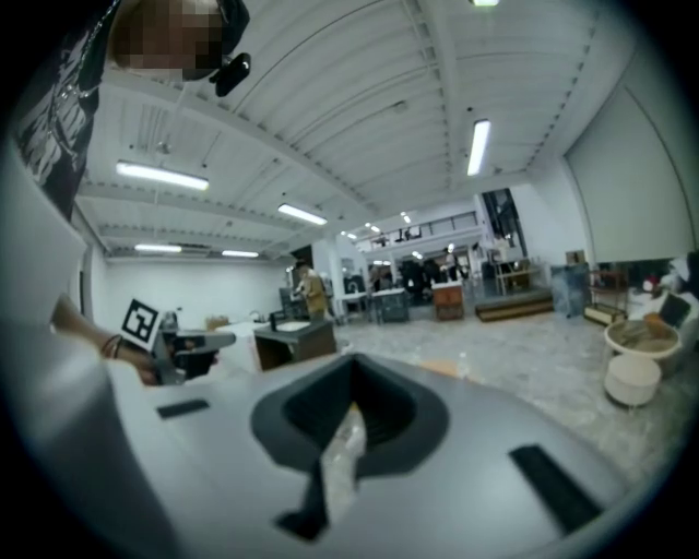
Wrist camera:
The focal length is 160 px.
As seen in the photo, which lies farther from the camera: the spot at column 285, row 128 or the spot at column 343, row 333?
spot at column 343, row 333

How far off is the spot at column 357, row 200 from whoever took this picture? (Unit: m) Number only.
3.17

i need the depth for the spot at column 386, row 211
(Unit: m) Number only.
3.99

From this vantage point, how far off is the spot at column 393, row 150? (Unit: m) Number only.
2.03

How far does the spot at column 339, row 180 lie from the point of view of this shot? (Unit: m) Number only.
2.63

